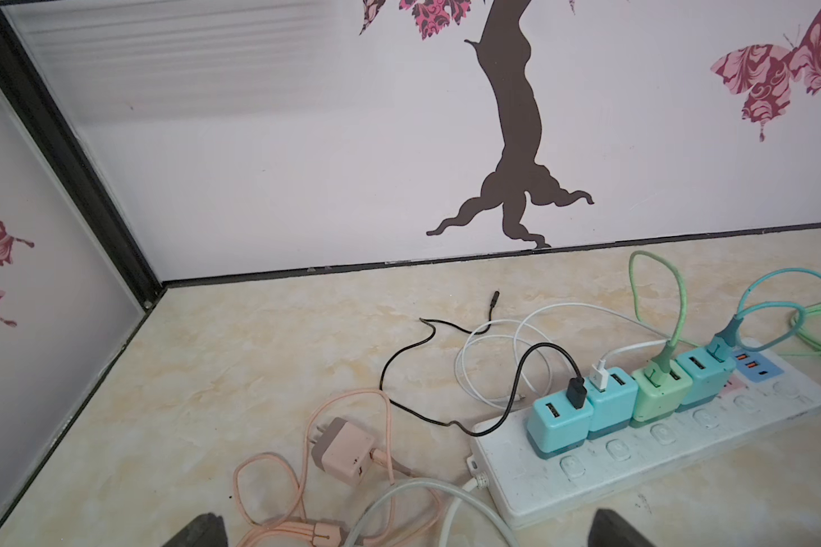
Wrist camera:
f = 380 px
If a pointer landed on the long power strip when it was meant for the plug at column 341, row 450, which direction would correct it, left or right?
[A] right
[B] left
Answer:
[B] left
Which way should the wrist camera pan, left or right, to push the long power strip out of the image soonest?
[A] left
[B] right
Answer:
[A] left
